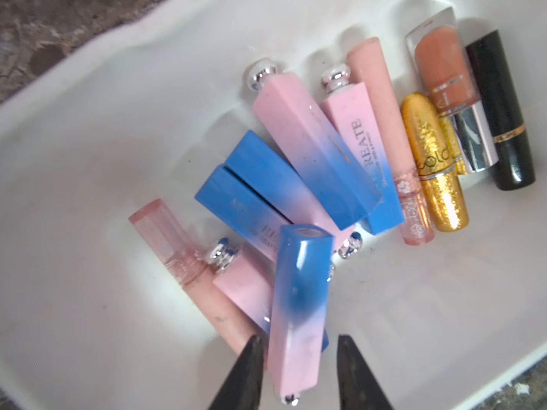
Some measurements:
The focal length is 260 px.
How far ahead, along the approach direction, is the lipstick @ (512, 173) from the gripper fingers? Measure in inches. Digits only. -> 2.8
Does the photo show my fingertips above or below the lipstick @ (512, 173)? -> below
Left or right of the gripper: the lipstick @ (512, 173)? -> right
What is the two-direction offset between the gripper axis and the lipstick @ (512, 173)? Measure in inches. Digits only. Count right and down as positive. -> 4.7, -1.5
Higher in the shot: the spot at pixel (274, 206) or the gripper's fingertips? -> the spot at pixel (274, 206)
